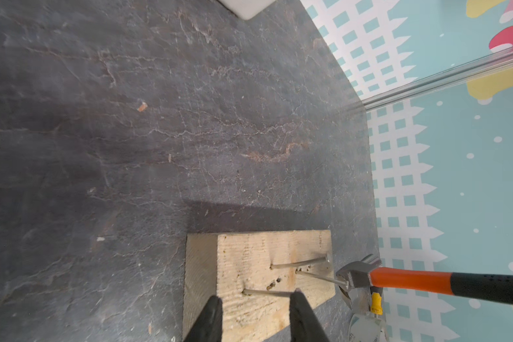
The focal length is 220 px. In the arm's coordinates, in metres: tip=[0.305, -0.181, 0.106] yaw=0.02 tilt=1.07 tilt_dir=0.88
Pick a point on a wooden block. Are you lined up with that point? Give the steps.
Wooden block: pixel (229, 260)
Spot straight below the gripper: (153, 284)
Error right in the picture: about 0.034 m
Error up in the picture: about 0.014 m
Picture right, in the arm's axes = (cos(yaw), sin(yaw)) = (cos(0.02), sin(0.02)) = (1.000, 0.020)
Picture up, in the arm's axes = (-sin(yaw), cos(yaw)) = (-0.020, 1.000)
Move = error right * picture right + error up * picture up = 0.034 * (1.000, 0.020) + 0.014 * (-0.020, 1.000) = (0.034, 0.015) m
Goal = tip + move = (0.305, -0.181) + (0.034, 0.015) = (0.339, -0.166) m
Length of the move = sqrt(0.034^2 + 0.015^2) = 0.037 m
Lined up (within 0.02 m)? 0.037 >= 0.02, so no
